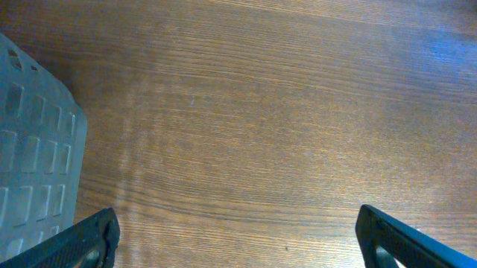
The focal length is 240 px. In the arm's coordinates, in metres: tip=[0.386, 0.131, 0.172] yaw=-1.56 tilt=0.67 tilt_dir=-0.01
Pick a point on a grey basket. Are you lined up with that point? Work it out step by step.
Grey basket: at (43, 126)
Going straight down, the gripper lands at: (235, 198)
Offset right in the image ≈ -0.161 m
Offset up in the image ≈ 0.060 m
Image right, in the arm's axes = (cos(yaw), sin(yaw)) = (cos(-1.56), sin(-1.56)) = (0.011, -1.000)
Image up, in the arm's axes = (-sin(yaw), cos(yaw)) = (1.000, 0.011)
Move = offset right × image right + offset up × image up = -0.161 × (0.011, -1.000) + 0.060 × (1.000, 0.011) = (0.058, 0.162) m
Target = tip + move = (0.386, 0.131) + (0.058, 0.162) = (0.444, 0.293) m
Distance to move = √(0.058² + 0.162²) = 0.172 m
Lined up (within 0.02 m)? 0.172 ≥ 0.02, so no
